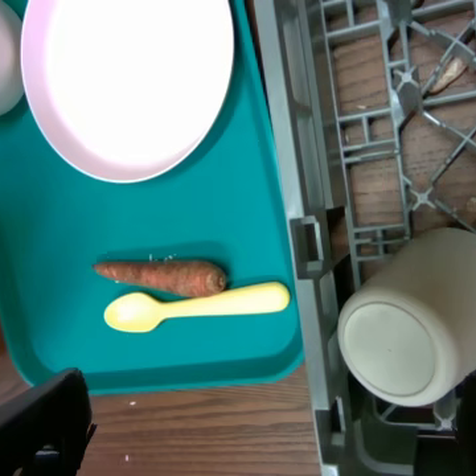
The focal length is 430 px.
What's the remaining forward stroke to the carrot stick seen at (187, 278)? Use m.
0.199 m.
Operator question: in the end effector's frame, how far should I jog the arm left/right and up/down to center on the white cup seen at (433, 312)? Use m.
0.064 m right, 0.028 m down.
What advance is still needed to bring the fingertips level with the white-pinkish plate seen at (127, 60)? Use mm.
283 mm.
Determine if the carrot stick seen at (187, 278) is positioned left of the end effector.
Yes.
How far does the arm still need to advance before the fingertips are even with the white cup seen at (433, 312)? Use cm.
7.2 cm.
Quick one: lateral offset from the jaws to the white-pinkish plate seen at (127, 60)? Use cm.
11.4 cm left.
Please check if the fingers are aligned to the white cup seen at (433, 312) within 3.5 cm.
No.
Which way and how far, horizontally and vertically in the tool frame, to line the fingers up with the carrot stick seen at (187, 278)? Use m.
0.063 m left, 0.086 m down.
